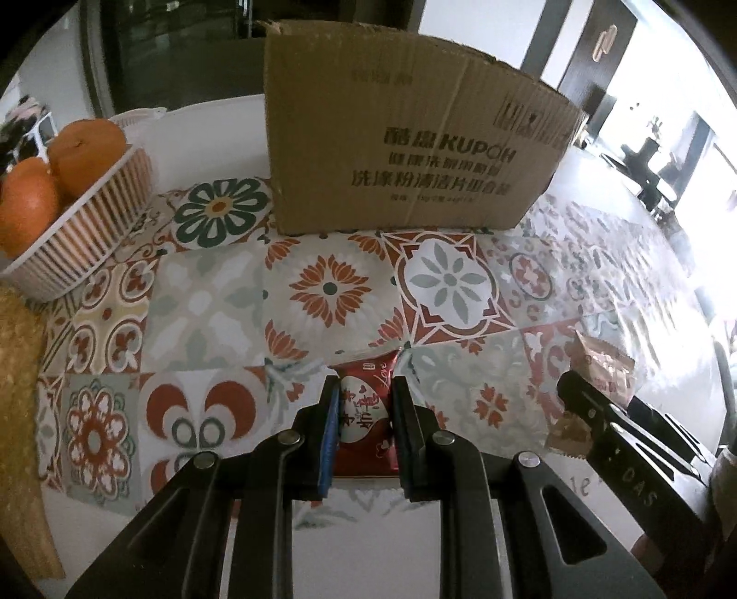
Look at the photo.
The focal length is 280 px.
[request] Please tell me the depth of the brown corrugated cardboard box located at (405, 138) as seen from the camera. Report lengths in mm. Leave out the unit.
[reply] 148
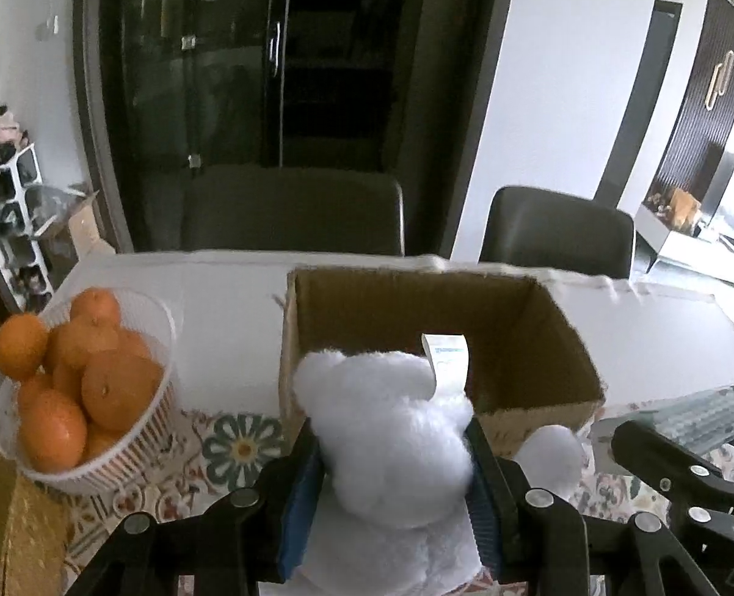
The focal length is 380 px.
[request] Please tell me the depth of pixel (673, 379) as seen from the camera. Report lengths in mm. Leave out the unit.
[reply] 448
